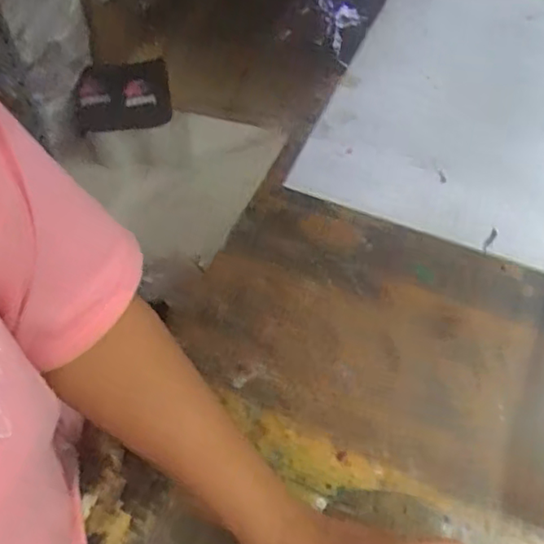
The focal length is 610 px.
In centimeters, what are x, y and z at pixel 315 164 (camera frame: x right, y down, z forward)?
(4.4, -11.0, 62.3)

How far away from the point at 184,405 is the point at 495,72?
0.525 metres

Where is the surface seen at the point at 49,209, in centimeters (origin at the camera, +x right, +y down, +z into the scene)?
(-13.2, -3.7, 35.8)

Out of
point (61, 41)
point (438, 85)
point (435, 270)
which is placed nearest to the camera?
point (435, 270)

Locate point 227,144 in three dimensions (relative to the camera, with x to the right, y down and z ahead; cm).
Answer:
(-12.0, -34.5, 164.0)

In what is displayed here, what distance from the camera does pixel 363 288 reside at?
0.551 metres

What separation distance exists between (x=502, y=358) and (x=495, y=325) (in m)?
0.032

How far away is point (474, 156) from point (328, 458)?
347mm

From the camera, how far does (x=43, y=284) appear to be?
363mm

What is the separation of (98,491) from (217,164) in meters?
1.278

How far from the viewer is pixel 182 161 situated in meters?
1.646

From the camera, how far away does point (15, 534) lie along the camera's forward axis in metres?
0.320

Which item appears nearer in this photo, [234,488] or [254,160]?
[234,488]

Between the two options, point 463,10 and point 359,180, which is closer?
point 359,180

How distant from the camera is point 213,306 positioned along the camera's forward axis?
0.532 metres

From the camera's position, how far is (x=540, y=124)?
647 mm

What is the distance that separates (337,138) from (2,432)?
0.457 metres

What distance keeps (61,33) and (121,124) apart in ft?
0.860

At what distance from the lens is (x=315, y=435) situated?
479mm

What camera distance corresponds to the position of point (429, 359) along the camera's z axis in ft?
1.678

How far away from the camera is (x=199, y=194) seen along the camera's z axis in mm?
1661

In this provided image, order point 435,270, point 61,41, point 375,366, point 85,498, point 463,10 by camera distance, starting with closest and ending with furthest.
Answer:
1. point 85,498
2. point 375,366
3. point 435,270
4. point 463,10
5. point 61,41

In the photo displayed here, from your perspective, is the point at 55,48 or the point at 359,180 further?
the point at 55,48
